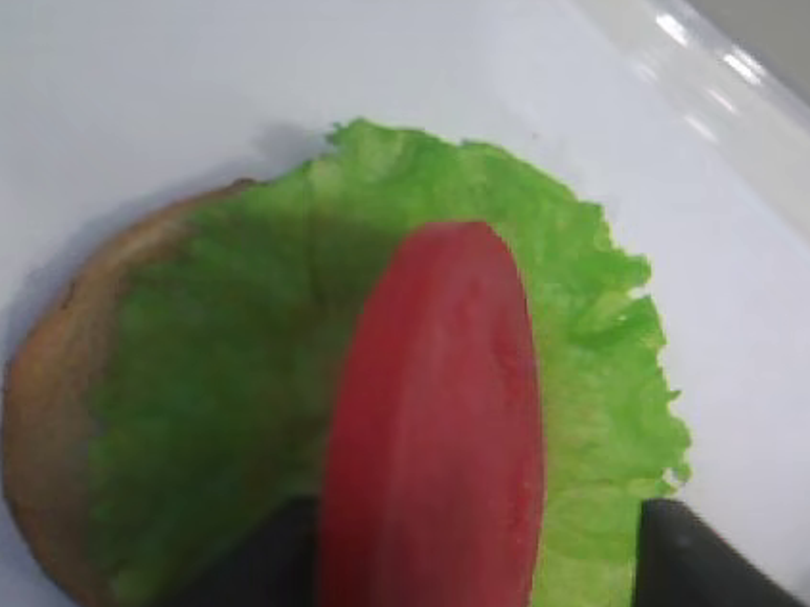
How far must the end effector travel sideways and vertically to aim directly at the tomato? left: 0.6 cm, up: 1.5 cm
